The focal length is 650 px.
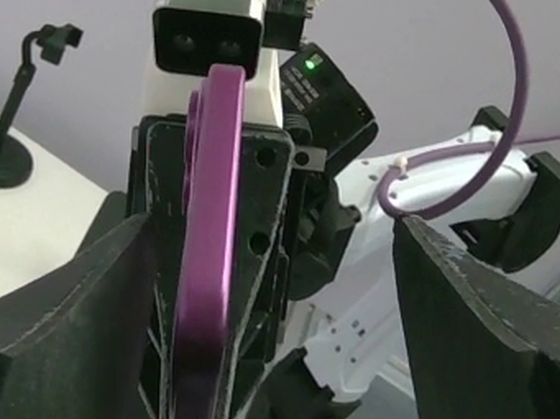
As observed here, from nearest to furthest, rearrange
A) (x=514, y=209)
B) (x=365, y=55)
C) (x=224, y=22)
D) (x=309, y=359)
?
1. (x=224, y=22)
2. (x=514, y=209)
3. (x=309, y=359)
4. (x=365, y=55)

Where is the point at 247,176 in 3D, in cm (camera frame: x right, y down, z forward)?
(-1.3, -1.3, 24.7)

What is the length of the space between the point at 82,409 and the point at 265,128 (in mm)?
174

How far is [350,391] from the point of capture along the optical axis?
623 mm

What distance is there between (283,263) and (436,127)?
612 mm

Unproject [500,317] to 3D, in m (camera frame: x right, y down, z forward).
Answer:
(0.029, 0.014, 0.087)

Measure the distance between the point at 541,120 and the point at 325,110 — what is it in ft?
1.887

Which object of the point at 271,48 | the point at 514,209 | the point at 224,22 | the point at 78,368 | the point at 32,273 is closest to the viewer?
the point at 78,368

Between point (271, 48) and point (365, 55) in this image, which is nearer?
point (271, 48)

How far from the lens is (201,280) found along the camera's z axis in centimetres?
10.1

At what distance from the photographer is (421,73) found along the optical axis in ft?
2.664

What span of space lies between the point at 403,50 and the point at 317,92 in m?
0.519

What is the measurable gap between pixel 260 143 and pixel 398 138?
0.631m

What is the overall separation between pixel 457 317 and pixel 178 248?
0.517ft

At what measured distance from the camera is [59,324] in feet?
0.284

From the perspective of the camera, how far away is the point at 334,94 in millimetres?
325

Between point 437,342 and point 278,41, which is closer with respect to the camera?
point 437,342

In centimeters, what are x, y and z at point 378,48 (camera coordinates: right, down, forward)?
(12.6, -20.6, 81.1)

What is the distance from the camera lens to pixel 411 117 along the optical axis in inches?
33.00

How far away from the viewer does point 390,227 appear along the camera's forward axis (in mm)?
437

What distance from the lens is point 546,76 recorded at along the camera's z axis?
78.4cm

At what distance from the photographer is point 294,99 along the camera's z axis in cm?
32.6

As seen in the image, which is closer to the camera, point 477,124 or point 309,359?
point 477,124
